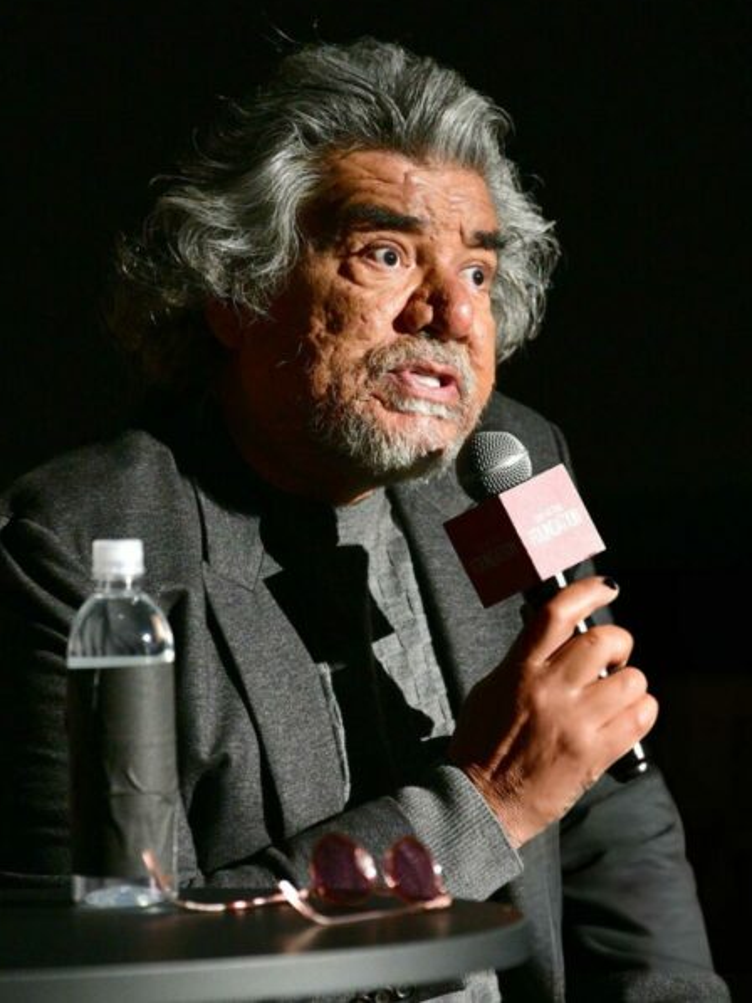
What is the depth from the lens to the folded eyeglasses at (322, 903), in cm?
563.9
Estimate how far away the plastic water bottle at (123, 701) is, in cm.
566.1
